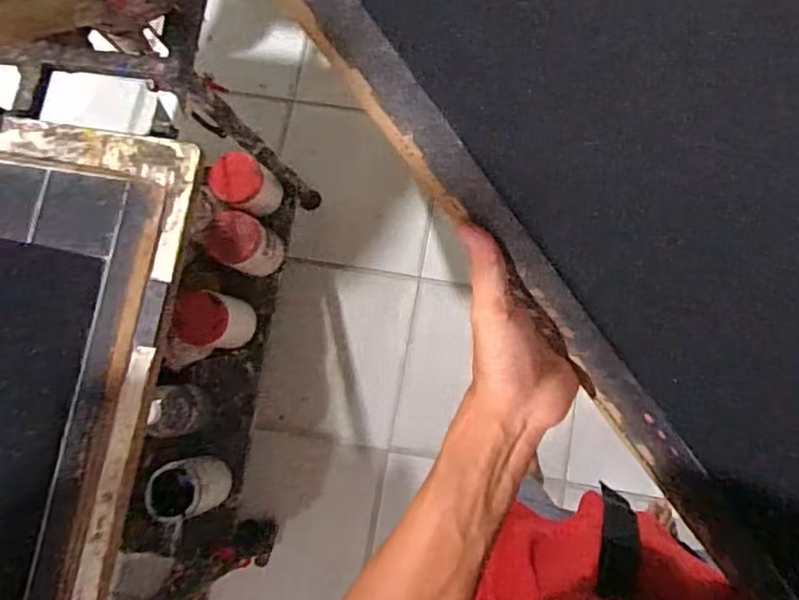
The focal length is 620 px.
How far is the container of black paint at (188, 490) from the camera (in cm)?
117.1
